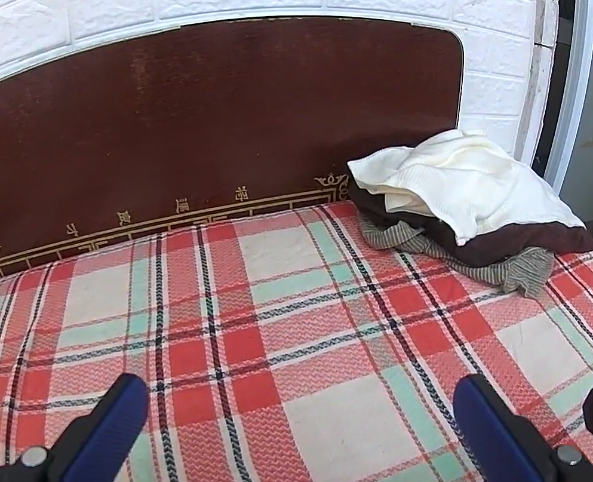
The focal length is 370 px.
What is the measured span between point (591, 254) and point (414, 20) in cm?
42.2

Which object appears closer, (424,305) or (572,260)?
(424,305)

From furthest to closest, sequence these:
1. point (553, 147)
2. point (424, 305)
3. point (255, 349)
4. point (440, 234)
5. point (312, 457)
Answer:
point (553, 147) → point (440, 234) → point (424, 305) → point (255, 349) → point (312, 457)

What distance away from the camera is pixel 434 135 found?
49.1 cm

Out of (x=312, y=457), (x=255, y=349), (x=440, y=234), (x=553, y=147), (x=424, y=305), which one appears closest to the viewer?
(x=312, y=457)

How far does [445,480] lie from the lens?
0.204 metres

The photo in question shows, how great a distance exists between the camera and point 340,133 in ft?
1.481

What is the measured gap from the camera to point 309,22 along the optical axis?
36.5 cm

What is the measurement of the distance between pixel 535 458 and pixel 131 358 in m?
0.316

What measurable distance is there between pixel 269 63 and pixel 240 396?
0.340 metres

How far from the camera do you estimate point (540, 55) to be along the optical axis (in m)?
0.496

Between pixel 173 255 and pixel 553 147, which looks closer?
pixel 173 255

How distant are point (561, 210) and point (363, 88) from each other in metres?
0.302

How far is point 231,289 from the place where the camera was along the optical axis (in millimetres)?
363

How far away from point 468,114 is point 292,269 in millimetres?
403

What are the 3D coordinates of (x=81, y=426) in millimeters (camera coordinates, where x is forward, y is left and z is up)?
(72, 54, -45)

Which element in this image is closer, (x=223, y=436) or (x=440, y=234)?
(x=223, y=436)

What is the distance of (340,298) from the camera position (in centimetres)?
35.1

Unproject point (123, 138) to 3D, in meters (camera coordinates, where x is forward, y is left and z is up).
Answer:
(0.374, 0.194, 0.120)

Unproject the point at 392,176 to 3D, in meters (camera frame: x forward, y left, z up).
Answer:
(0.379, -0.101, 0.070)

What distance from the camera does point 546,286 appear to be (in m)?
0.370

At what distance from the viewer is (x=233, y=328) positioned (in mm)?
325

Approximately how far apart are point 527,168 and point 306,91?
1.011 feet
